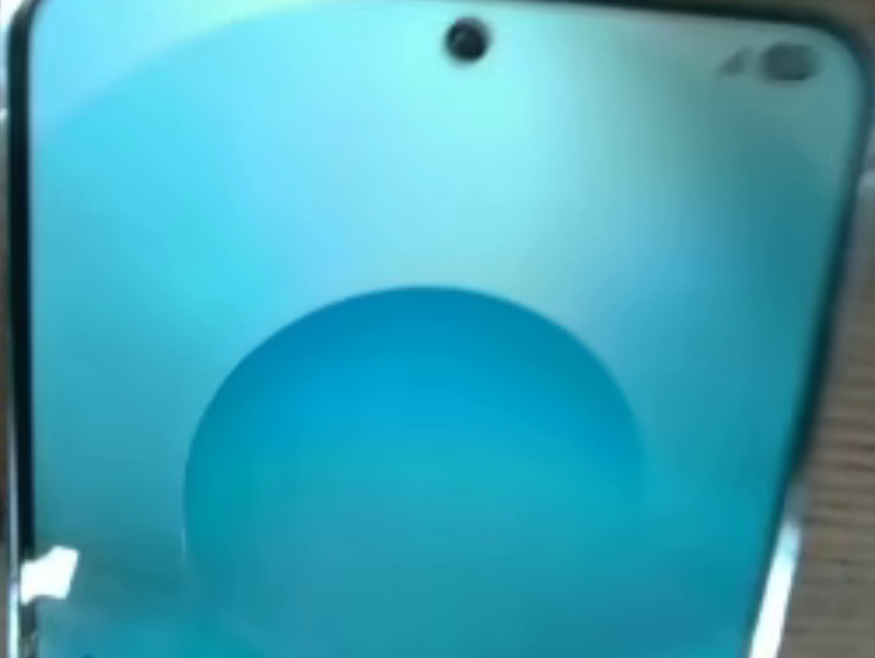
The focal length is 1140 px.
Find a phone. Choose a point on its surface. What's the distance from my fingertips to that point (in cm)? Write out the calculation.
Where the fingertips would meet: pixel (446, 611), depth: about 9.5 cm
Phone: pixel (435, 225), depth: about 9.3 cm
Ahead = object depth - fingertip depth = 9.3 - 9.5 = -0.2 cm
Right of the fingertips: about -0.1 cm
Down from the fingertips: about -3.2 cm
Distance = sqrt(ahead^2 + right^2 + down^2) = sqrt((-0.2)^2 + (-0.1)^2 + (-3.2)^2) = 3.2 cm
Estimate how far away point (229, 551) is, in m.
0.100
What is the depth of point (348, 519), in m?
0.100
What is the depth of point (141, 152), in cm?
8.9
